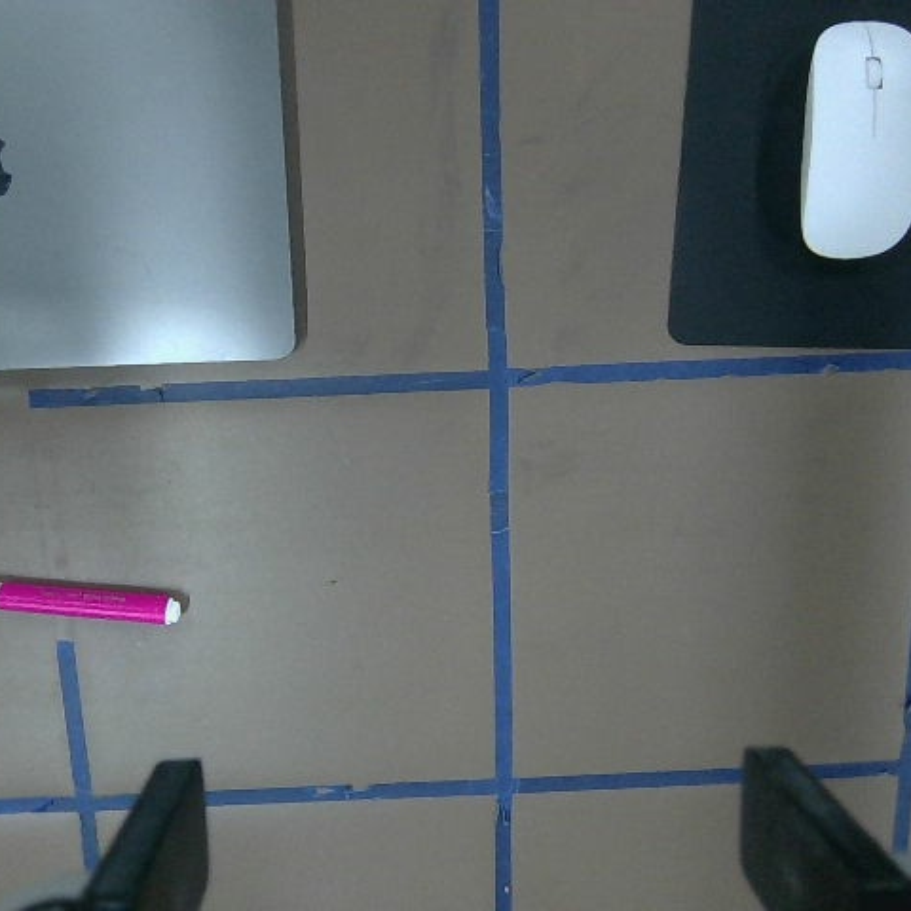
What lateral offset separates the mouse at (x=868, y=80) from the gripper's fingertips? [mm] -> Right: 210 mm
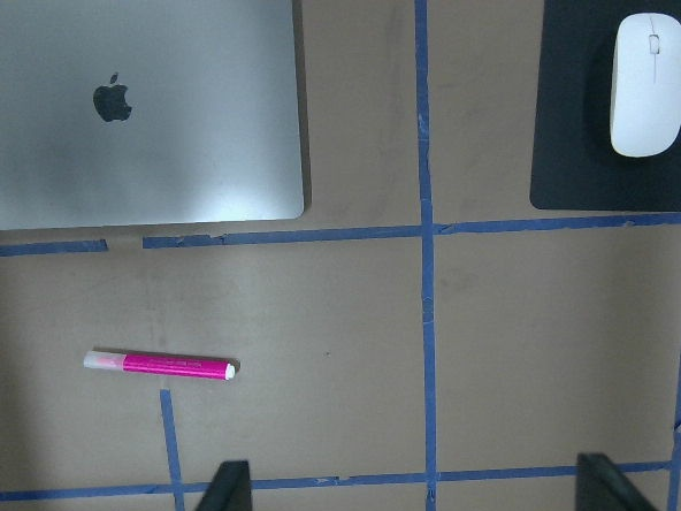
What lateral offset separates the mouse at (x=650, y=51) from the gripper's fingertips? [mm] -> Right: 208 mm
